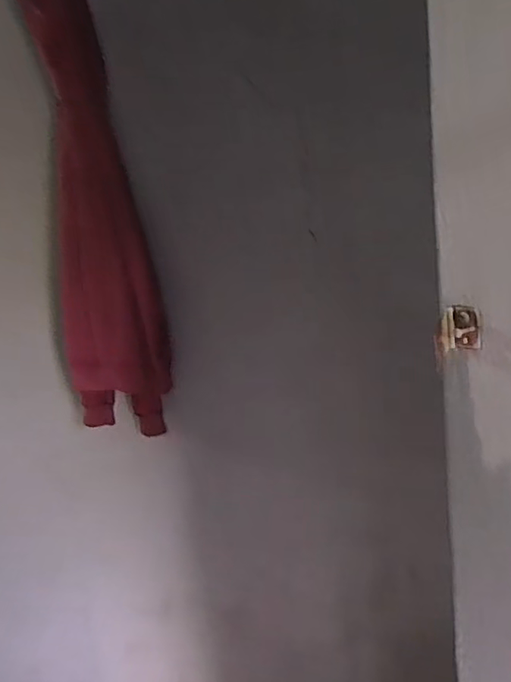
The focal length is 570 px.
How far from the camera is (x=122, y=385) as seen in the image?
4.578 ft

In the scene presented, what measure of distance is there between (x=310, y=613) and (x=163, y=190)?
53.66 inches

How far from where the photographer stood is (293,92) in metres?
1.449

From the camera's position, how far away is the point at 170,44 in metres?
1.340

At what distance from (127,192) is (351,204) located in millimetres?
579

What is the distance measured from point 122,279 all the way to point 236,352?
0.426 m

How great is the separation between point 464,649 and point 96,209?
3.556ft

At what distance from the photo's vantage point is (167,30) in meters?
1.335

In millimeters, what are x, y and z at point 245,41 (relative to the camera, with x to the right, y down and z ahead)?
(-25, -734, 1396)

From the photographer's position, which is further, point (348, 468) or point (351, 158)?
point (348, 468)

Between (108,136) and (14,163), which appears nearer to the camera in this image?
(108,136)

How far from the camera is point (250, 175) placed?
1487 millimetres

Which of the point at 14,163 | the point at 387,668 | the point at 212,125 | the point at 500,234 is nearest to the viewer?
the point at 500,234

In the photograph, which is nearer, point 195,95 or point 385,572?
point 195,95

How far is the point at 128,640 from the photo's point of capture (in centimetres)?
186.8

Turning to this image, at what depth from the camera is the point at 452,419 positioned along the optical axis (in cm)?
49.0

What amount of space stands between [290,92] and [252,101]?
0.099 meters

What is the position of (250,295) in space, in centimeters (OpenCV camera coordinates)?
(-1.4, -12.5, 156.1)

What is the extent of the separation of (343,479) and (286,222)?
78.6cm

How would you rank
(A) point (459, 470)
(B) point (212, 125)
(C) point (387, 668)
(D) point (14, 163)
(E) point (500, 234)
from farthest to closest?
(C) point (387, 668), (D) point (14, 163), (B) point (212, 125), (A) point (459, 470), (E) point (500, 234)

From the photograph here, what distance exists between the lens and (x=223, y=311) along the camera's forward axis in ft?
5.104

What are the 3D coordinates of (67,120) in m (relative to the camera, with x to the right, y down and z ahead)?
(-0.410, -0.480, 1.231)

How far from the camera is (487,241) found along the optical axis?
1.404 feet
